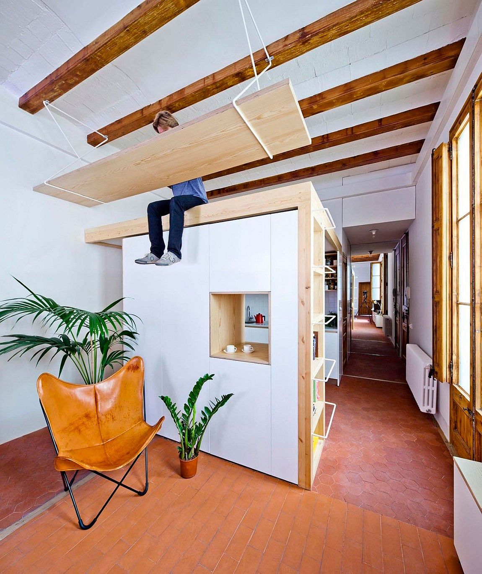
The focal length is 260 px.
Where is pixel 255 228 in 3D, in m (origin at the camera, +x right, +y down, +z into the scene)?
(0.12, -0.48, 2.09)

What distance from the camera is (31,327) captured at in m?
2.72

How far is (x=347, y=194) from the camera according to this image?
4430mm

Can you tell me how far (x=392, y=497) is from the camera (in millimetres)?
1831

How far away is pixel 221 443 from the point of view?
225cm

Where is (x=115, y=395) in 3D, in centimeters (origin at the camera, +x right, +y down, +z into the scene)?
(-103, 89, 211)

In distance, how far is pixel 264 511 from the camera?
1.71m

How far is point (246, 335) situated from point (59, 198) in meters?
3.06

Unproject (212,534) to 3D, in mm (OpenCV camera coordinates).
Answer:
(-172, 1485, 1539)

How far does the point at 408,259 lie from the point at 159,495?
16.7ft

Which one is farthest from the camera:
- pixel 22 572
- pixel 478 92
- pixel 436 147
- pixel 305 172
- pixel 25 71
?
pixel 305 172

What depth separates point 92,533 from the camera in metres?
1.55

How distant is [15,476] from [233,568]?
6.28 feet

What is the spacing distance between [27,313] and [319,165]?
421cm

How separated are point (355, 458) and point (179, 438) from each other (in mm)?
1654

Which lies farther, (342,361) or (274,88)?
(342,361)

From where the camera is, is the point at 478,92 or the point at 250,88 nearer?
the point at 478,92

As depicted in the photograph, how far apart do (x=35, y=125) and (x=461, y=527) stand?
4.63m

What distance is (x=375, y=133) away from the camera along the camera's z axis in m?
3.07

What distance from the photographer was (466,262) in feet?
6.93

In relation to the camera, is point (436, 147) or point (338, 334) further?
point (338, 334)

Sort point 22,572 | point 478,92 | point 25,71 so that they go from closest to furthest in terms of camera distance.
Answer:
point 22,572
point 478,92
point 25,71

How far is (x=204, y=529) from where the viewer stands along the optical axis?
158cm
